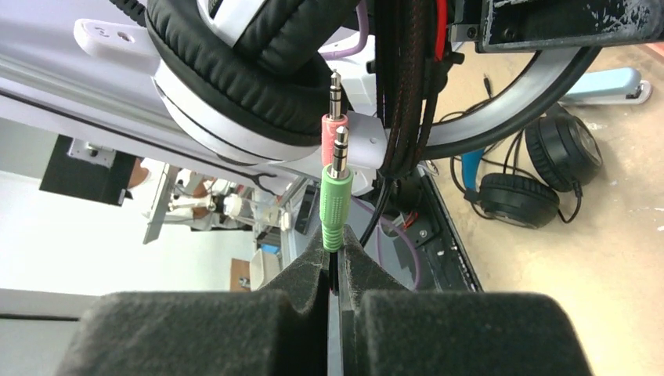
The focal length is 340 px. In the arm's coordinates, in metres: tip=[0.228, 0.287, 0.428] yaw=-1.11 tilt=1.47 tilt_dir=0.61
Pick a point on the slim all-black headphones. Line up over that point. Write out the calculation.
Slim all-black headphones: at (515, 200)
Going straight down, the gripper lands at: (651, 316)
Gap right in the image ≈ -0.063 m
Gap up in the image ≈ 0.138 m
Image right, in the arm's axes = (cos(yaw), sin(yaw)) = (cos(-1.11), sin(-1.11)) = (0.445, -0.896)
Image up, in the arm's axes = (-sin(yaw), cos(yaw)) = (0.896, 0.445)
Move = gap right × image right + gap up × image up = -0.063 × (0.445, -0.896) + 0.138 × (0.896, 0.445) = (0.096, 0.118) m
New position = tip + move = (0.228, 0.287) + (0.096, 0.118) = (0.324, 0.405) m
Length of the move = √(0.096² + 0.118²) = 0.152 m
Lined up before moving (within 0.02 m)? 0.152 ≥ 0.02, so no
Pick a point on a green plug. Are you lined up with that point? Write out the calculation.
Green plug: at (337, 174)
Going straight down, the gripper lands at: (651, 316)
Gap right in the image ≈ 0.049 m (measured in the arm's xy plane; from this camera angle, the point appears left of the landing spot)
Gap up in the image ≈ -0.010 m (measured in the arm's xy plane; from this camera angle, the point appears above the landing spot)
Image right, in the arm's axes = (cos(yaw), sin(yaw)) = (cos(-1.11), sin(-1.11)) = (0.445, -0.896)
Image up, in the arm's axes = (-sin(yaw), cos(yaw)) = (0.896, 0.445)
Move = gap right × image right + gap up × image up = 0.049 × (0.445, -0.896) + (-0.010) × (0.896, 0.445) = (0.013, -0.048) m
New position = tip + move = (0.228, 0.287) + (0.013, -0.048) = (0.241, 0.239) m
Length of the move = √(0.013² + (-0.048)²) = 0.050 m
Lined up (within 0.02 m)? 0.050 ≥ 0.02, so no
